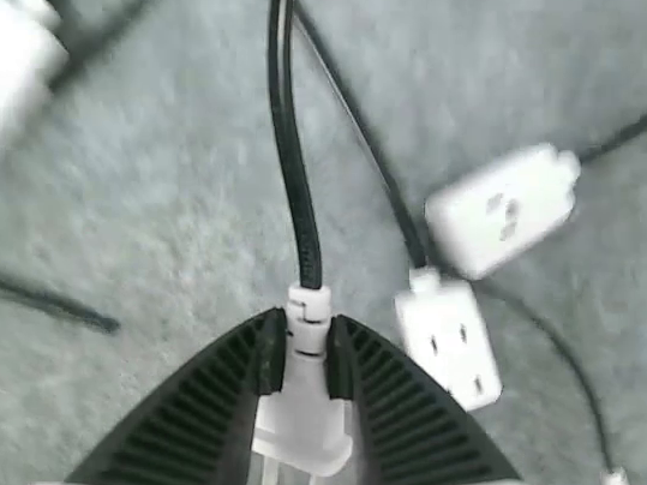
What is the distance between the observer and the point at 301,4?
194 mm

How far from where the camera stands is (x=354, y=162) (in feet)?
0.685

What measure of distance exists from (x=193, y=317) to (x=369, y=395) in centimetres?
12.9

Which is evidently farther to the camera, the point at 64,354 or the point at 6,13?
the point at 64,354

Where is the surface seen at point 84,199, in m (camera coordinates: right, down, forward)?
(-0.088, -0.016, 0.203)

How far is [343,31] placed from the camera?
0.197 meters

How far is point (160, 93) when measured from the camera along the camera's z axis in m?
0.197

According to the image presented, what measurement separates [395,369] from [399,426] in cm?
1.8

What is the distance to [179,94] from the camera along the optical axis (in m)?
0.198

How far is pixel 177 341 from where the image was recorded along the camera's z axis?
218 millimetres

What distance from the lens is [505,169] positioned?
0.637 ft

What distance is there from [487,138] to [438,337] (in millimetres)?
80

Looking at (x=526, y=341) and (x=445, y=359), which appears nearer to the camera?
(x=445, y=359)

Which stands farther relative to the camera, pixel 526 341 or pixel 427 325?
pixel 526 341

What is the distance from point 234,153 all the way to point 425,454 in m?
0.144

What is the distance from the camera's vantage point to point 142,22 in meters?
0.191

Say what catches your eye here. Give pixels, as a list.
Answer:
- two-prong plug (301,421)

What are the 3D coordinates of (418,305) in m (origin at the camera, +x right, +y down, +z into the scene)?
(0.036, 0.024, 0.205)
